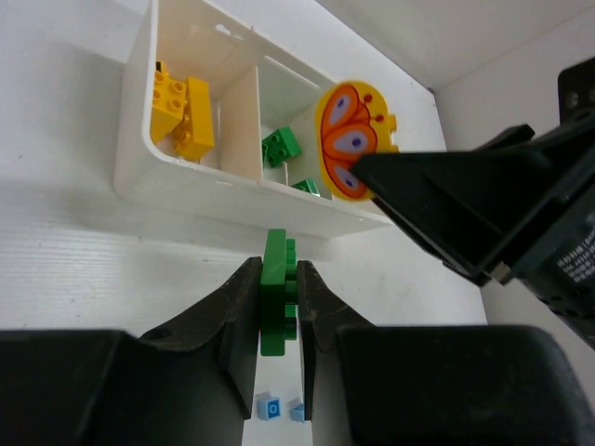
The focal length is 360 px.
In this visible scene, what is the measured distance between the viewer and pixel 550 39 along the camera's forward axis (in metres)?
0.73

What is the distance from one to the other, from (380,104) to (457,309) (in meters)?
0.54

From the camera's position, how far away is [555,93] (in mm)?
710

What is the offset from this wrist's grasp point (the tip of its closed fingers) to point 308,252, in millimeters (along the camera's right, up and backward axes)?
(15, -10, -254)

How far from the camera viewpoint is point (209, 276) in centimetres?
31.1

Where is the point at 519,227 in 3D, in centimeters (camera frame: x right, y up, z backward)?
(10.5, 0.1, -17.2)

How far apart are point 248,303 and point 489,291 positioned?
782 mm

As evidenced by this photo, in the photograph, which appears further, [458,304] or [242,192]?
[458,304]

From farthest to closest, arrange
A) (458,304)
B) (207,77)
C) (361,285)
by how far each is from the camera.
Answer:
1. (458,304)
2. (361,285)
3. (207,77)

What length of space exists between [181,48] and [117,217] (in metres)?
0.15

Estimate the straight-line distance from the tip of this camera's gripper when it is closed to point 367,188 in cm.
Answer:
6.8

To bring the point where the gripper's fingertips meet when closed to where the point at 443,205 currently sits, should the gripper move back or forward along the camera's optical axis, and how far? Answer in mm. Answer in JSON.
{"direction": "forward", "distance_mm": 33}

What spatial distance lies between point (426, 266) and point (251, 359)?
537 mm

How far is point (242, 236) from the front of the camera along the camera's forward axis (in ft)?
1.14

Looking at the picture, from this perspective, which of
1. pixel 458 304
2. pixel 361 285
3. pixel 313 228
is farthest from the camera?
pixel 458 304

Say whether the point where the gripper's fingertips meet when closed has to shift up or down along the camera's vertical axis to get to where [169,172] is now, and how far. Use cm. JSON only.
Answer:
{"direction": "up", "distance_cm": 5.1}

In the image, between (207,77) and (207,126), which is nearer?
(207,126)

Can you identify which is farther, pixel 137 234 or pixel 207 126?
pixel 207 126

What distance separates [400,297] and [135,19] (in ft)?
1.47

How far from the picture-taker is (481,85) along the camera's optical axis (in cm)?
81.8

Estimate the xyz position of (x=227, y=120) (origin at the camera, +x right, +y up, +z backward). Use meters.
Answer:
(-0.068, 0.102, -0.343)

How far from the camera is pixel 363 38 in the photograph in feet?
2.27

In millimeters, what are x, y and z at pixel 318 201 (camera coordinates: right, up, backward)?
(15, 22, -291)

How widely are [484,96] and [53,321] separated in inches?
35.06

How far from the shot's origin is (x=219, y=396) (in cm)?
6.3

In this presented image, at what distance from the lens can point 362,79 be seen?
24.15 inches

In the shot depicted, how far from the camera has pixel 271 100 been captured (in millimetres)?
371
